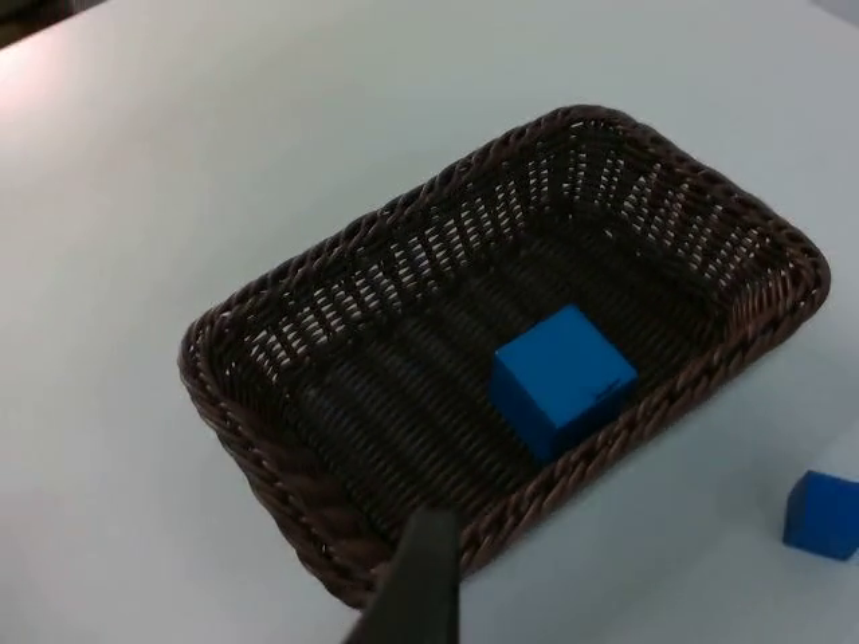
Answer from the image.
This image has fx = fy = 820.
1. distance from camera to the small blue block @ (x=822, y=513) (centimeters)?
About 38.0cm.
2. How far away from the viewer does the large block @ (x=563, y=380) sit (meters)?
Roughly 0.386m from the viewpoint.
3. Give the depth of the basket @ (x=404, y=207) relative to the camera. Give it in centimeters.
Somewhere near 45.2cm.
